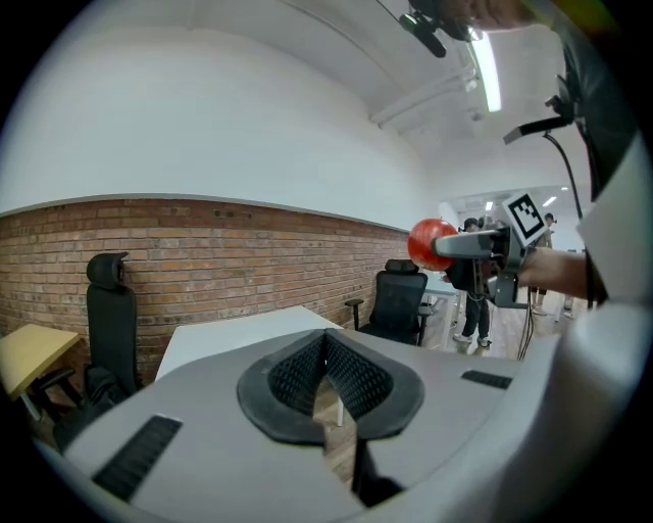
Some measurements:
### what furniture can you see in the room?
office chairs and tables

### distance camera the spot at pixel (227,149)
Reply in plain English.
Looks like 62.1 centimeters.

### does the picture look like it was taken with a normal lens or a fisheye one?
fisheye, with dark rounded corners

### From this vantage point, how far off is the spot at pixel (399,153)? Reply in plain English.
The depth is 181.9 centimeters.

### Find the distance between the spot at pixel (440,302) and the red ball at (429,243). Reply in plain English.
Around 358.4 centimeters, point to point.

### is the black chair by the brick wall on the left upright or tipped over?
upright

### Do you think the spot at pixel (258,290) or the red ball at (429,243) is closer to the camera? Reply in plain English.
It looks like the red ball at (429,243) is nearer.

